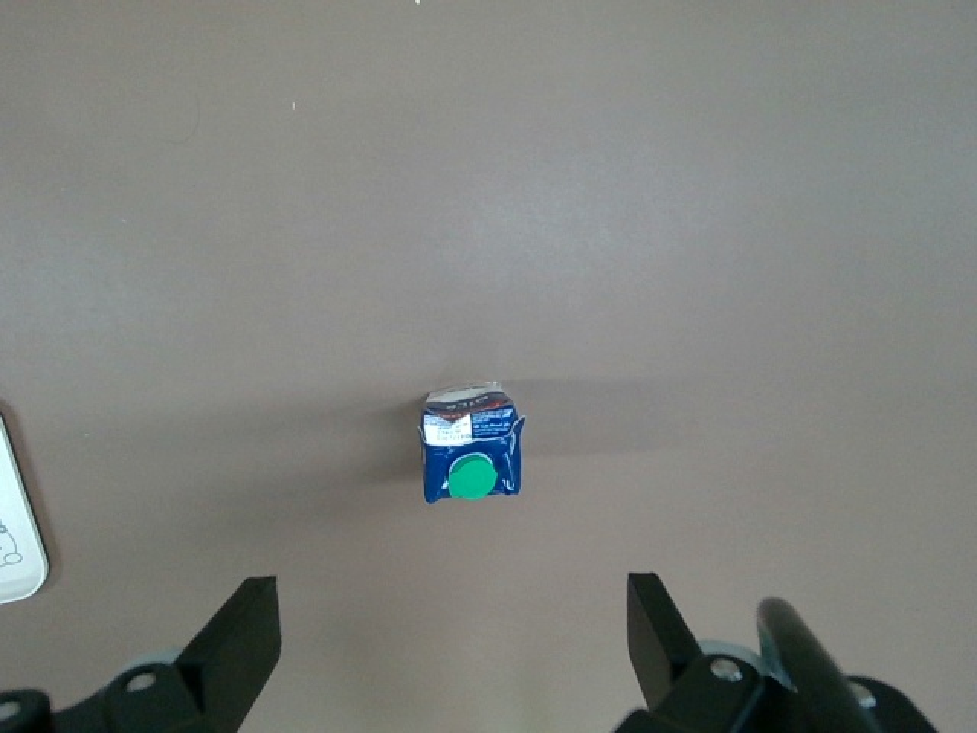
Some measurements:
* **tool tip to the dark-blue milk carton near (469, 423) along axis (centimetres):** 25.0
* **the green cap near (473, 474) depth value (centimetres):** 41.3
